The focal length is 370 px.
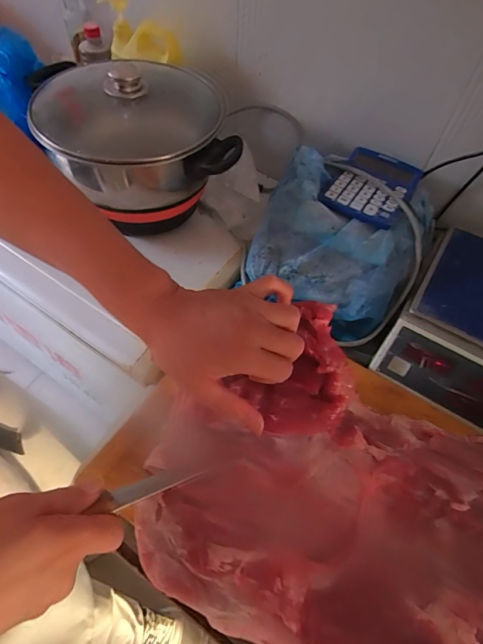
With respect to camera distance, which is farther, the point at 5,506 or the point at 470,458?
the point at 470,458

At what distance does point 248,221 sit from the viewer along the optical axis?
724mm

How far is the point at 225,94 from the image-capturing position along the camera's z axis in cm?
75.5

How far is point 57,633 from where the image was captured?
0.547m

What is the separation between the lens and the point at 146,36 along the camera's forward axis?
689 millimetres

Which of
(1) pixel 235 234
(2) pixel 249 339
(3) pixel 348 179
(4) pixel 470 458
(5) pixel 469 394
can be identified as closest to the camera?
(2) pixel 249 339

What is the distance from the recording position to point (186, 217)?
773mm

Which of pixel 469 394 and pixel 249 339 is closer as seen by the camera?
pixel 249 339

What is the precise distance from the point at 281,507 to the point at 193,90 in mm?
684

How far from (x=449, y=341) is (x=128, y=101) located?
60.0cm

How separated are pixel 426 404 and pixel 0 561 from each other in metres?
0.525

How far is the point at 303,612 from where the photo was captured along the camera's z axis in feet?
1.134

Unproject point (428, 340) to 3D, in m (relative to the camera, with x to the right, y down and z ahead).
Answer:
(0.279, 0.027, 0.552)

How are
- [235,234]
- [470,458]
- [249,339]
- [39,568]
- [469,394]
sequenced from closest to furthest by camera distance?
[39,568], [249,339], [470,458], [469,394], [235,234]

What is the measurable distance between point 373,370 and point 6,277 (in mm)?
646

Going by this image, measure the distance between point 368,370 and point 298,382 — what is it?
0.792 ft

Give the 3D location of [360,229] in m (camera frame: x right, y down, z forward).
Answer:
(0.180, -0.141, 0.564)

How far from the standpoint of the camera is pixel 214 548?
371mm

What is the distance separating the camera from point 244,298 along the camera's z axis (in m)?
0.349

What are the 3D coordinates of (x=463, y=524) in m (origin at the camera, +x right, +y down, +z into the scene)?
(0.225, 0.205, 0.377)

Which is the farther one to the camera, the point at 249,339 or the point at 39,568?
the point at 249,339

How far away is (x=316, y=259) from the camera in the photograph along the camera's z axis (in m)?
0.585
